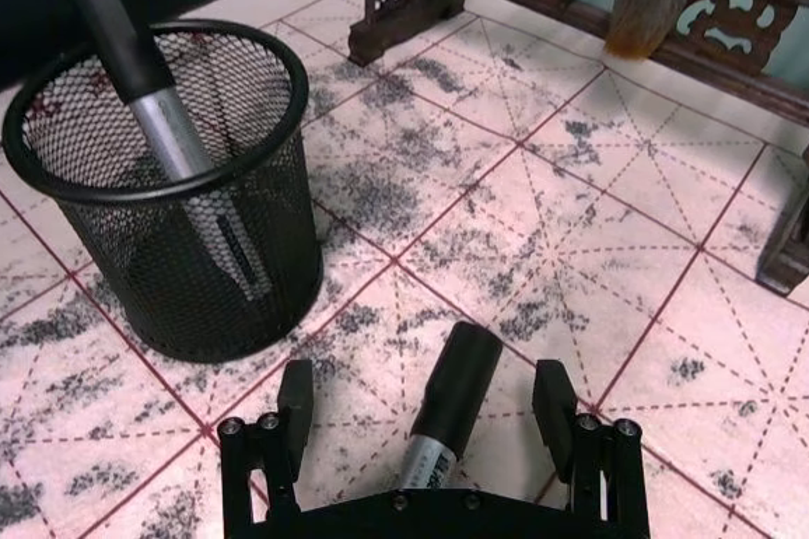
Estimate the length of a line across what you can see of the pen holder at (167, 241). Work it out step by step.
Physical size ≈ 8.1 cm
Edges: (92, 255), (307, 95)
Size in pixels = √((307 - 92)² + (255 - 95)²) = 268 px
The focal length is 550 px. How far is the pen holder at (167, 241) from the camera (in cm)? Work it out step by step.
Depth = focal length × physical size / size in pixels = 550 × 8.1 / 268 = 16.6 cm
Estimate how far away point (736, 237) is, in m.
0.257
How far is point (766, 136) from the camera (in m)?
0.307
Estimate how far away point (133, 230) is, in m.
0.153
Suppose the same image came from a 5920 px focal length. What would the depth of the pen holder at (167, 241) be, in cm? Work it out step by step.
Depth = focal length × physical size / size in pixels = 5920 × 8.1 / 268 = 178.9 cm
